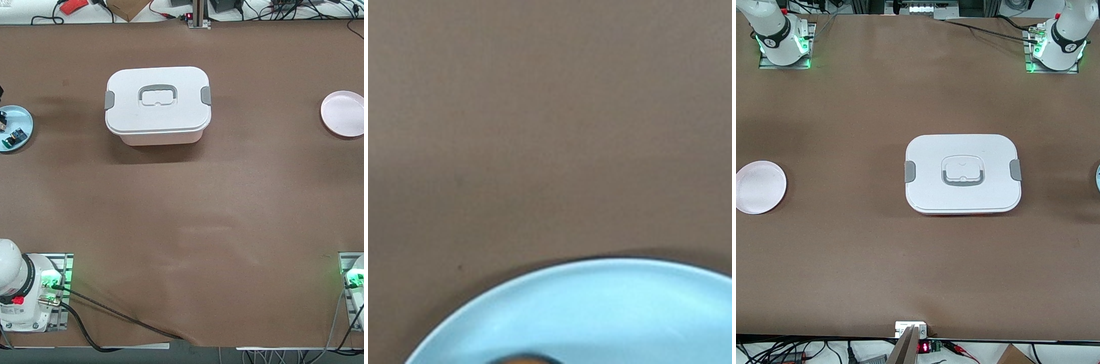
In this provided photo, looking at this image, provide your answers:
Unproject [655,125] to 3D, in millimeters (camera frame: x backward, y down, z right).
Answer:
(-234, -18, 34)

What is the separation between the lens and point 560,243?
0.241 meters

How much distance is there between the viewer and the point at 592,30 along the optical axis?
231mm

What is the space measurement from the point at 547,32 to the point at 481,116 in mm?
35

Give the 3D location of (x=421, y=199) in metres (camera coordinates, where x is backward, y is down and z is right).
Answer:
(-0.241, 0.006, -0.046)

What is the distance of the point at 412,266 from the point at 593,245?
6.6 centimetres

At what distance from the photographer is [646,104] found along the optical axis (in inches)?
9.18

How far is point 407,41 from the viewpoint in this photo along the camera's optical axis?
0.234 m

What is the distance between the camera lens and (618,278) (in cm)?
23.6

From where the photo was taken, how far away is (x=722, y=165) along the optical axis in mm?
235

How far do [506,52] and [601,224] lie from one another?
0.067 meters

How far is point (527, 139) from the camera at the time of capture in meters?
0.236

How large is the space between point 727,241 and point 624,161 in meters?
0.045

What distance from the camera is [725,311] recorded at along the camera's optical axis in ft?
0.775

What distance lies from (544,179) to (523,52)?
0.142 ft

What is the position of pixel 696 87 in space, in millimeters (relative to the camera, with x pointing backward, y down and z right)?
(-232, -30, 47)

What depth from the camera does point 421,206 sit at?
0.241 m

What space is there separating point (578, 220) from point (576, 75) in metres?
0.049
